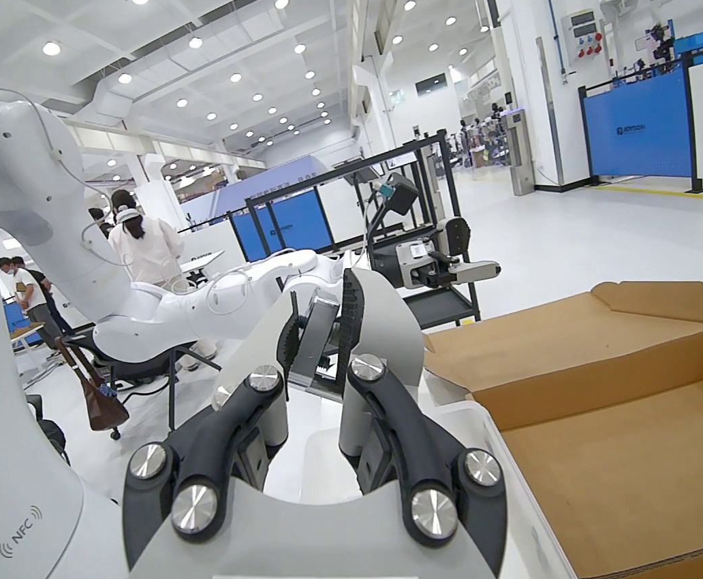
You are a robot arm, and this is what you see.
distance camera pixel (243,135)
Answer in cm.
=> roughly 588.5 cm
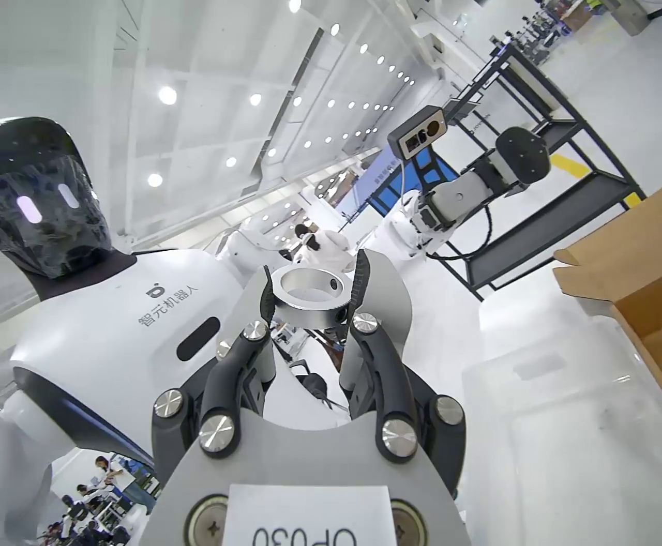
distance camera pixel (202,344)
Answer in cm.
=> roughly 31.9 cm
